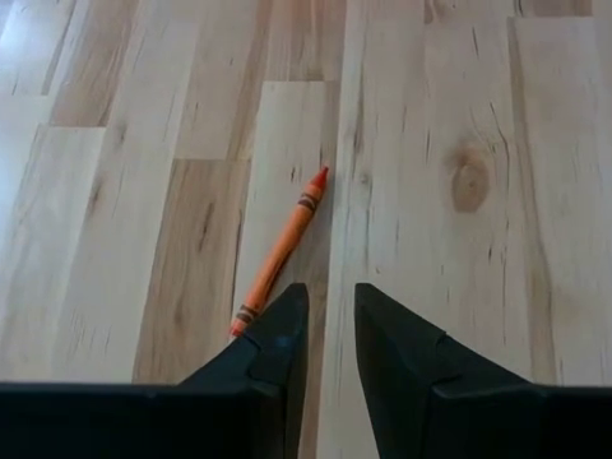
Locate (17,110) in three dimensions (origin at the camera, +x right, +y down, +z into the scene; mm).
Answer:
(-174, -72, 243)

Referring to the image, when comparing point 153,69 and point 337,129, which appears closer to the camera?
point 337,129

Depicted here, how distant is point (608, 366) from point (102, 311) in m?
0.229

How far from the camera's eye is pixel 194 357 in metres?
0.190

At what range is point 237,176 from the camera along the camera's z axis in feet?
0.707

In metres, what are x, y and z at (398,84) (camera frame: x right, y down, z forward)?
(0.050, -0.078, 0.223)

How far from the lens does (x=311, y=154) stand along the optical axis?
0.215m

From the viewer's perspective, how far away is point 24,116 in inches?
9.50

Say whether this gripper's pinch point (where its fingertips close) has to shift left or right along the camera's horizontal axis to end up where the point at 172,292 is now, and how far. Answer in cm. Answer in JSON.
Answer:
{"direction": "left", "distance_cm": 7.3}

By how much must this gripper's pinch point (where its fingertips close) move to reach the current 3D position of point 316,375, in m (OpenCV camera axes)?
(-0.003, 0.045, 0.073)

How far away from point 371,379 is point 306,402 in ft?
0.332

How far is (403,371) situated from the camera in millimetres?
69

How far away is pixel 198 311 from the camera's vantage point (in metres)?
0.196

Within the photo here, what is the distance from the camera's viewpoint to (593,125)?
0.205 meters

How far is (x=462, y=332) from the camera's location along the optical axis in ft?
0.597

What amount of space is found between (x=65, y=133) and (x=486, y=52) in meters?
0.240

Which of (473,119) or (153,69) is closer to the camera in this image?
(473,119)

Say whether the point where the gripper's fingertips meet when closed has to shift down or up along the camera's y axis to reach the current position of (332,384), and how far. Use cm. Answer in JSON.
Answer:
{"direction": "down", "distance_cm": 4.8}

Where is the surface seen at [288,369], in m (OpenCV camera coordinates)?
(-0.003, 0.021, 0.062)

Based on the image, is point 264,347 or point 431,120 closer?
point 264,347

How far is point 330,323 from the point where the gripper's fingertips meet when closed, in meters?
0.082

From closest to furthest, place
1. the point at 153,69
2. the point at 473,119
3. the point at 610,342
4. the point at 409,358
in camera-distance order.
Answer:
the point at 409,358 < the point at 610,342 < the point at 473,119 < the point at 153,69

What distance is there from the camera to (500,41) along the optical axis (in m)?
0.225

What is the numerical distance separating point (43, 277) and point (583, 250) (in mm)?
262

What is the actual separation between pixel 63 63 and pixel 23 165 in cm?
7.0

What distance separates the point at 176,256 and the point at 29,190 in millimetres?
98

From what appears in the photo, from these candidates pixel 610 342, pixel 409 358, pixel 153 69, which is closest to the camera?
pixel 409 358
